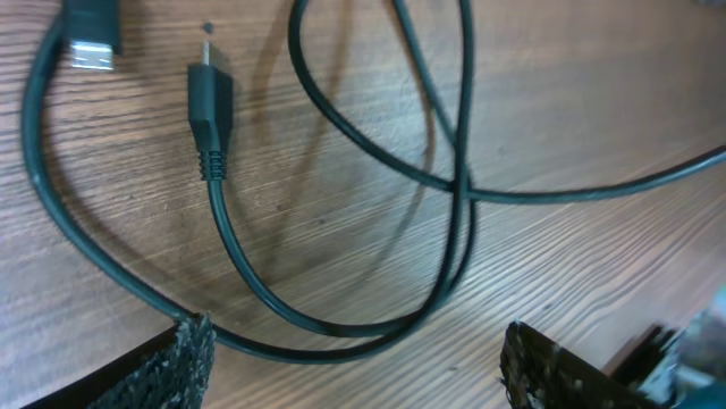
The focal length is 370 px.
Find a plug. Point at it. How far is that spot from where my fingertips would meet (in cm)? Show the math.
Where the fingertips would meet: at (360, 336), depth ~ 9.5 cm
Plug: at (210, 84), depth ~ 13.6 cm
Ahead = object depth - fingertip depth = 13.6 - 9.5 = 4.1 cm
Right of the fingertips ~ -5.6 cm
Down from the fingertips ~ -7.9 cm
Straight-line distance = sqrt(ahead**2 + right**2 + down**2) = sqrt(4.1**2 + (-5.6)**2 + (-7.9)**2) = 10.5 cm
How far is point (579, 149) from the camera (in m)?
0.311
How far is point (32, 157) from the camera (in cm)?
12.2
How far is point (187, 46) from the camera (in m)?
0.145
